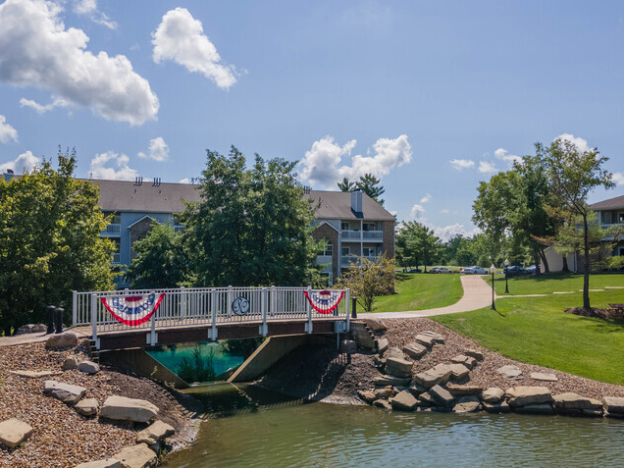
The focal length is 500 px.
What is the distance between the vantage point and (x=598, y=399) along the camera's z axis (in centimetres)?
1524

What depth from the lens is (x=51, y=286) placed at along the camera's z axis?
1971 centimetres

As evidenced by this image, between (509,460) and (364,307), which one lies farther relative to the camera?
(364,307)

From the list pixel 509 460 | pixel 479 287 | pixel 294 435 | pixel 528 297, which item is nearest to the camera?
pixel 509 460

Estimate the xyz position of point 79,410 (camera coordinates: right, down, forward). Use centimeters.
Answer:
(-550, 420, 1196)

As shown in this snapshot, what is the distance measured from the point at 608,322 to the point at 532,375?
31.4ft

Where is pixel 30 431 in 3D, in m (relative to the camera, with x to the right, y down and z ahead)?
(-5.83, 4.10, 10.49)

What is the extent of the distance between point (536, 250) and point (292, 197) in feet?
104

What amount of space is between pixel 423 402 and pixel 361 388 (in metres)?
2.34

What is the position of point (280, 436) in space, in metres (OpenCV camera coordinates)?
(-0.88, 5.60, 13.70)

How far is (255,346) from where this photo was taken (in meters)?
26.7

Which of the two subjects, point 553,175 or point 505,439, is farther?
point 553,175

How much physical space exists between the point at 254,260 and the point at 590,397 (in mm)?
15858

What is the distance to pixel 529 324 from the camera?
22747 mm

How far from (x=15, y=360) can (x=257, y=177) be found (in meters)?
16.6

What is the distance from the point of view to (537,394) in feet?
50.0

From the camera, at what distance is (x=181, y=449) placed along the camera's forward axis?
1251cm

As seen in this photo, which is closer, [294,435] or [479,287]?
[294,435]

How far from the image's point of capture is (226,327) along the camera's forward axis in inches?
669

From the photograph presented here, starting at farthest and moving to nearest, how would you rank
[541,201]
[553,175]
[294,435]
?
[541,201] → [553,175] → [294,435]

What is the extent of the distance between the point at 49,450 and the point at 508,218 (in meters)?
46.1

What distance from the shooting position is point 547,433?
13179 millimetres

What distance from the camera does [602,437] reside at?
12725 millimetres
